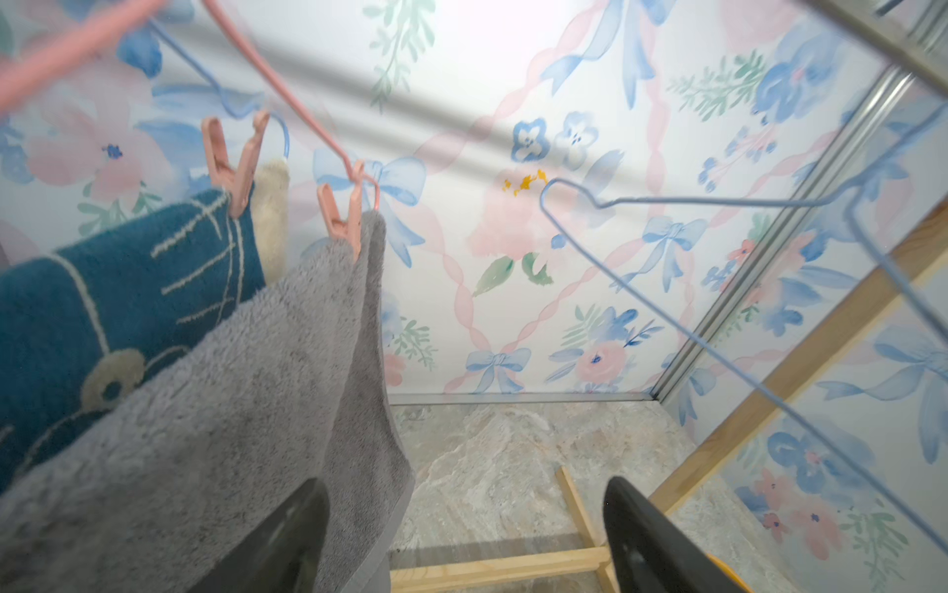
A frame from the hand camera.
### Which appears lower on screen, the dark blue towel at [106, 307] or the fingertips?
The fingertips are lower in the frame.

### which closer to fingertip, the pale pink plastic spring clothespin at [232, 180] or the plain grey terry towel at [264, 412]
Nearer: the plain grey terry towel

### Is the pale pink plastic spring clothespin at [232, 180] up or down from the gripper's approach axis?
Move the gripper up.

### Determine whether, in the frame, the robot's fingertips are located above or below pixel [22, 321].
In the frame, the robot's fingertips are below pixel [22, 321].

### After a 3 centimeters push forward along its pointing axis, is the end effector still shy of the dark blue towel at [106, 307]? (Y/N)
Y

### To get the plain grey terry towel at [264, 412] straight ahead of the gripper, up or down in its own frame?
It's down in the gripper's frame.

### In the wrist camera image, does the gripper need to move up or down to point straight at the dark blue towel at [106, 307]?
Up in the wrist-cam view.

